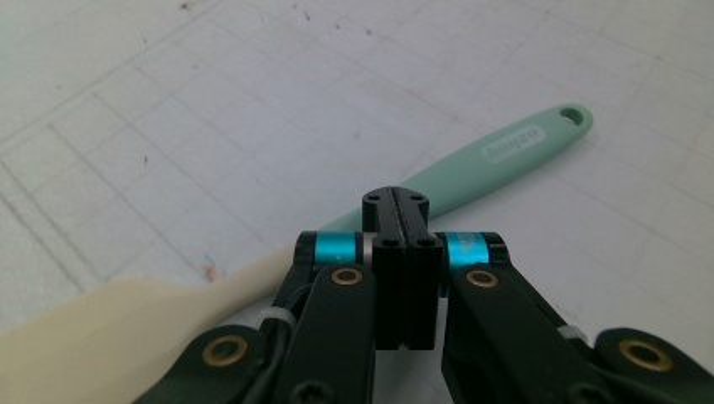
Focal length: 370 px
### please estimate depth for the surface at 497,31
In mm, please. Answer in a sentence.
I'd say 160 mm.

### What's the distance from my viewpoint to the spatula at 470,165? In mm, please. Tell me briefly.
Close to 120 mm.

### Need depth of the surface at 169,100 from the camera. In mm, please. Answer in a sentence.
That's 144 mm.

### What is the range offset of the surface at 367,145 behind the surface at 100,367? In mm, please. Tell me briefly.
Approximately 48 mm.

